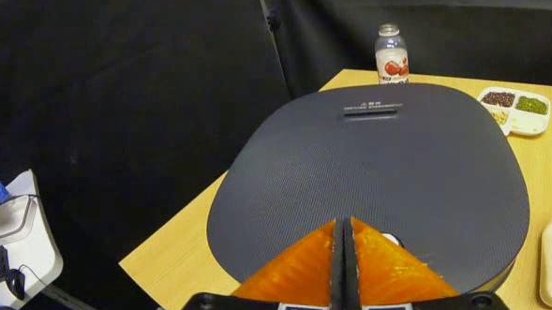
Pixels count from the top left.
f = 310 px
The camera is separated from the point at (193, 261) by 38 cm.
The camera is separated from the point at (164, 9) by 72 cm.
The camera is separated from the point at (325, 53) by 82 cm.
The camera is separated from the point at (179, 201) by 102 cm.
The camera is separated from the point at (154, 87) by 81 cm.
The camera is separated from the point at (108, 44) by 67 cm.
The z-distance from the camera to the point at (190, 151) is 98 cm.
